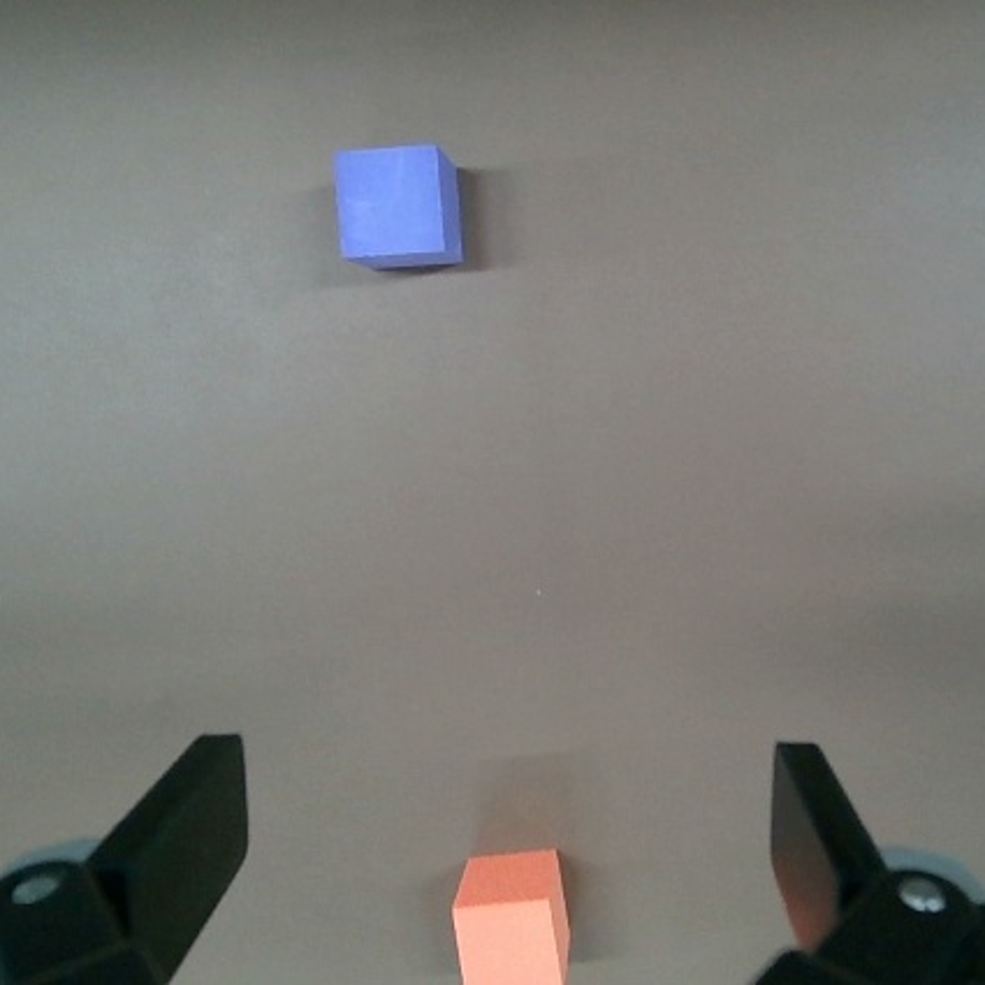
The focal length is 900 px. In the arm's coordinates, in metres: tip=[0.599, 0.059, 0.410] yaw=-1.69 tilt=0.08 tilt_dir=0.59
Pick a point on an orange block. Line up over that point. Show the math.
Orange block: at (511, 921)
Going straight down, the gripper lands at: (589, 491)
Offset right in the image ≈ -0.049 m
Offset up in the image ≈ -0.258 m
Image right, in the arm's axes = (cos(yaw), sin(yaw)) = (cos(-1.69), sin(-1.69)) = (-0.119, -0.993)
Image up, in the arm's axes = (-sin(yaw), cos(yaw)) = (0.993, -0.119)
Move = offset right × image right + offset up × image up = -0.049 × (-0.119, -0.993) + (-0.258) × (0.993, -0.119) = (-0.250, 0.079) m
New position = tip + move = (0.599, 0.059) + (-0.250, 0.079) = (0.349, 0.138) m
Distance to move = √((-0.250)² + 0.079²) = 0.262 m
Lined up already (within 0.02 m)? 0.262 ≥ 0.02, so no
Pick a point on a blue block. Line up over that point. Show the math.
Blue block: at (397, 191)
Going straight down, the gripper lands at: (589, 491)
Offset right in the image ≈ -0.103 m
Offset up in the image ≈ 0.179 m
Image right, in the arm's axes = (cos(yaw), sin(yaw)) = (cos(-1.69), sin(-1.69)) = (-0.119, -0.993)
Image up, in the arm's axes = (-sin(yaw), cos(yaw)) = (0.993, -0.119)
Move = offset right × image right + offset up × image up = -0.103 × (-0.119, -0.993) + 0.179 × (0.993, -0.119) = (0.190, 0.081) m
New position = tip + move = (0.599, 0.059) + (0.190, 0.081) = (0.789, 0.140) m
Distance to move = √(0.190² + 0.081²) = 0.207 m
Lined up already (within 0.02 m)? 0.207 ≥ 0.02, so no
